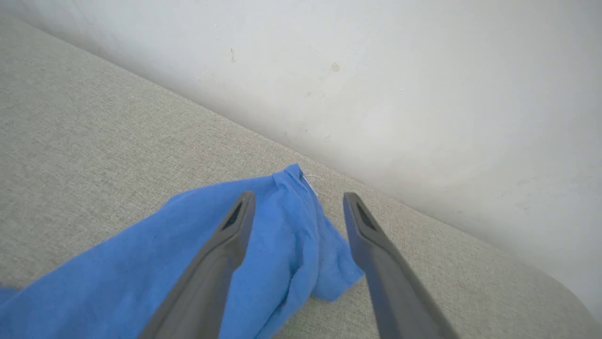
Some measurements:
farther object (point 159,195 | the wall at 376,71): wall at 376,71
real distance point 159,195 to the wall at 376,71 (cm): 22.4
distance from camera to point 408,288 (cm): 6.4
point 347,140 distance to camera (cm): 32.0
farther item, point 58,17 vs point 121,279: point 58,17
